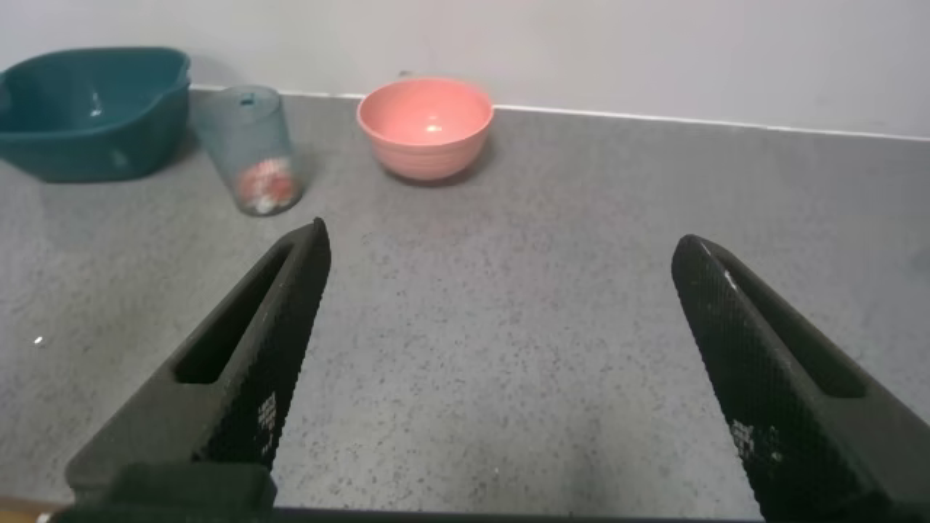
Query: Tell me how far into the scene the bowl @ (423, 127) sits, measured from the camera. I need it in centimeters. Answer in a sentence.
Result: The z-distance from the camera to the bowl @ (423, 127) is 58.0 centimeters.
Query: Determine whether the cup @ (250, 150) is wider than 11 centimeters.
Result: no
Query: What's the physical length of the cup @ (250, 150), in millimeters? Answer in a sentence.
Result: The object referred to as the cup @ (250, 150) is roughly 136 millimeters long.
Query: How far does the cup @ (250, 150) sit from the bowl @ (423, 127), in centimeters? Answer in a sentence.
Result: Measured in 3D, the distance from the bowl @ (423, 127) to the cup @ (250, 150) is 21.6 centimeters.
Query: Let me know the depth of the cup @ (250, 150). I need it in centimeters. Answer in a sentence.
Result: In camera coordinates, the cup @ (250, 150) has a depth of 43.8 centimeters.
